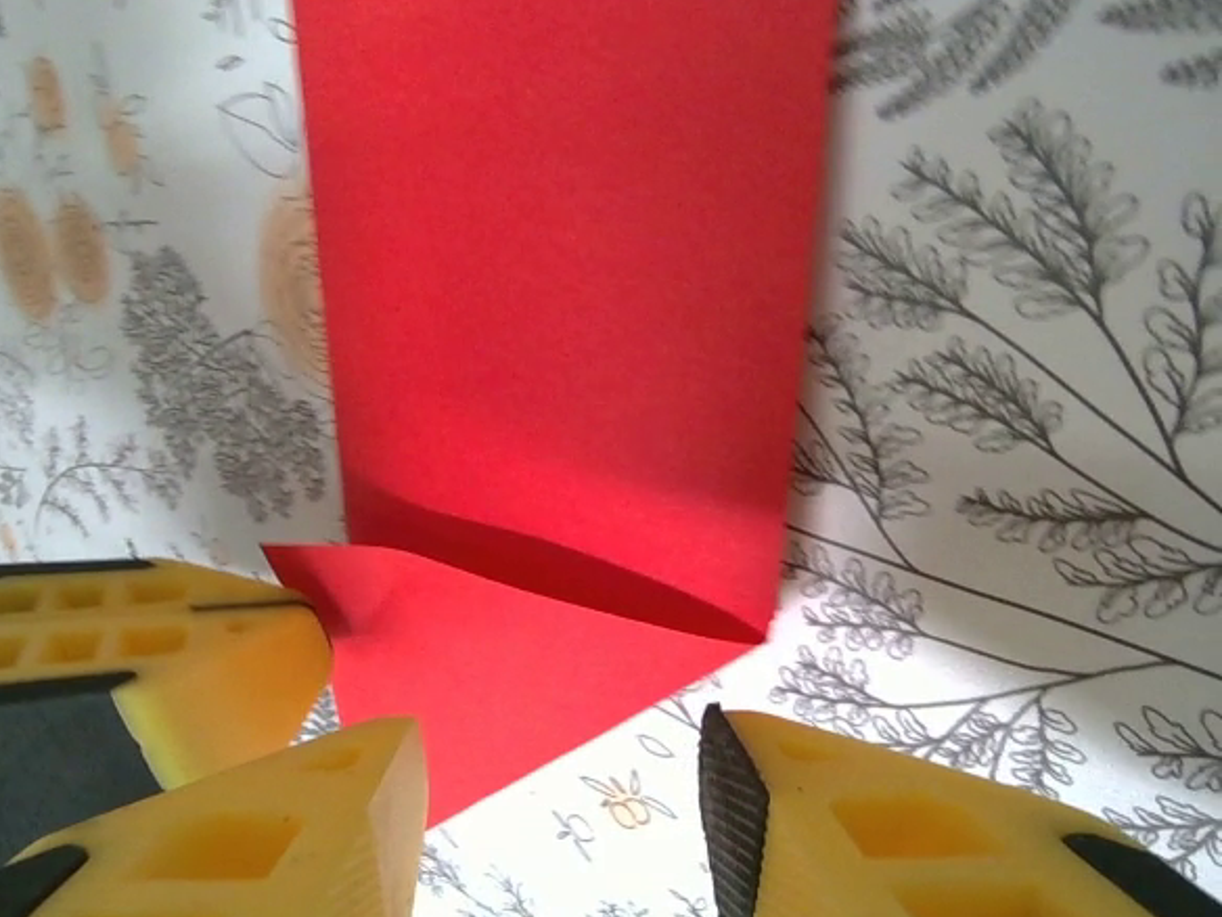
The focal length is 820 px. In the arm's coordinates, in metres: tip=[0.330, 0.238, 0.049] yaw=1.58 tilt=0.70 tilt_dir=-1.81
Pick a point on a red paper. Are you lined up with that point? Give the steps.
Red paper: at (563, 128)
Spot straight below the gripper: (720, 624)
Gap right in the image ≈ -0.025 m
Gap up in the image ≈ 0.069 m
Image right, in the arm's axes = (cos(yaw), sin(yaw)) = (cos(1.58), sin(1.58)) = (-0.009, 1.000)
Image up, in the arm's axes = (-sin(yaw), cos(yaw)) = (-1.000, -0.009)
Move = gap right × image right + gap up × image up = -0.025 × (-0.009, 1.000) + 0.069 × (-1.000, -0.009) = (-0.069, -0.026) m
Target = tip + move = (0.330, 0.238) + (-0.069, -0.026) = (0.261, 0.212) m
Distance to move = √((-0.069)² + (-0.026)²) = 0.074 m
Lined up (within 0.02 m)? 0.074 ≥ 0.02, so no
